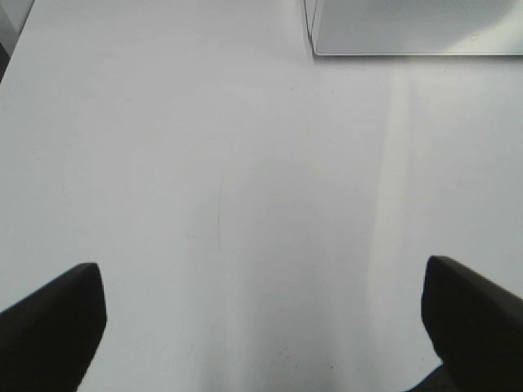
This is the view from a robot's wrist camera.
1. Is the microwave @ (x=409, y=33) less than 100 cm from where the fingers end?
yes
